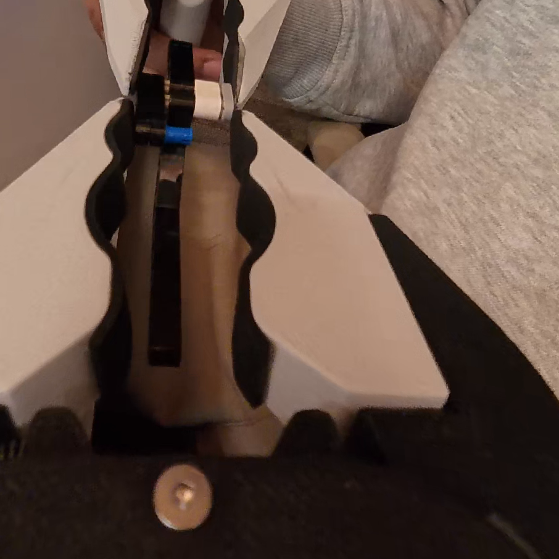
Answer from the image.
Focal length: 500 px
| estimated depth of the spot at (363,329) | 8 centimetres |
| the spot at (172,361) to the spot at (363,329) dist | 7 centimetres |
| farther of the spot at (175,490) and the spot at (149,205) | The spot at (149,205) |
| farther from viewpoint the spot at (172,361) vs the spot at (13,134) | The spot at (13,134) |
| measured distance the spot at (384,535) to the spot at (13,134) | 23 centimetres |
| distance camera to the spot at (306,450) | 7 centimetres |
| depth reading for the spot at (384,535) | 6 centimetres |
| the spot at (149,205)–the spot at (175,490) distance | 20 centimetres |
